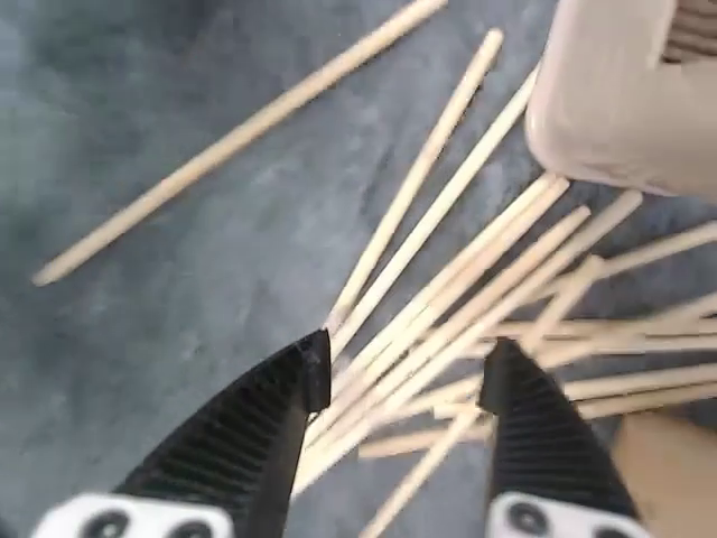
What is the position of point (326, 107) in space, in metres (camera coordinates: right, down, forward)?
(-0.014, -0.054, 0.167)

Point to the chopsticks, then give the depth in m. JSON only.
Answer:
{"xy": [471, 314], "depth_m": 0.182}

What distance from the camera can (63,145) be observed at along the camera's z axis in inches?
6.65

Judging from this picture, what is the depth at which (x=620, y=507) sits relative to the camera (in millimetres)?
80

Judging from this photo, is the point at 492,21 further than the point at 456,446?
No

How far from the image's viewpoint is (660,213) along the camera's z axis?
0.177 metres

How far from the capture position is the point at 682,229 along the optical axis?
17.9 centimetres

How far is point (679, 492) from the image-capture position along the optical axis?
168 millimetres

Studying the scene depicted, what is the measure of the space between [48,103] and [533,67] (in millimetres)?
159

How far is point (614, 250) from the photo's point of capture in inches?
7.08

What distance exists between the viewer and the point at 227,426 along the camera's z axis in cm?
9.5

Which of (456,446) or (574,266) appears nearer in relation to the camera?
(574,266)

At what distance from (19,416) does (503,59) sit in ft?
0.723

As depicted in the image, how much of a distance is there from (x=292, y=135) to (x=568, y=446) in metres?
0.125

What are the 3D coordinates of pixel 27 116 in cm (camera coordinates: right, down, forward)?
(-11.3, -5.1, 16.6)

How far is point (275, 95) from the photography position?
0.166m

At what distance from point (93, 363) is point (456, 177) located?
14.9 cm
